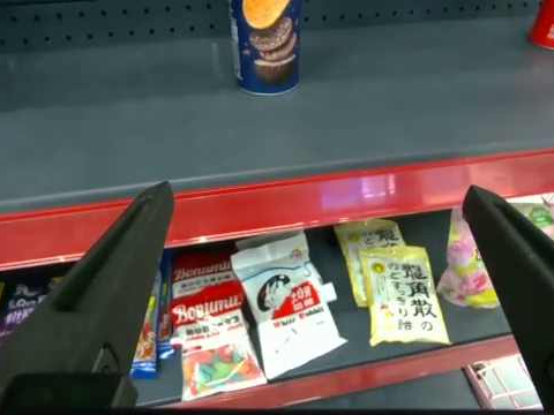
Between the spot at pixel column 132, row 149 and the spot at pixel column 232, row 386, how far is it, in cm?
42.0

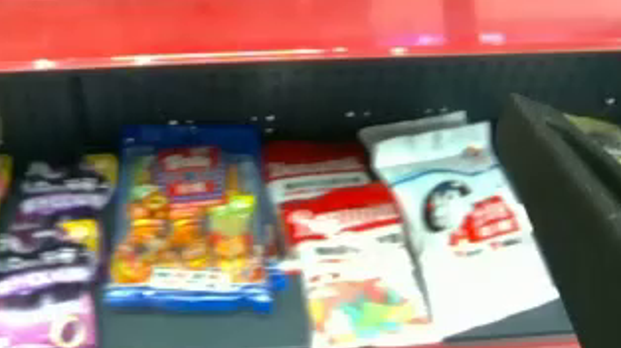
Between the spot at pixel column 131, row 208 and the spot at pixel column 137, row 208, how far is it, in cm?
0.7

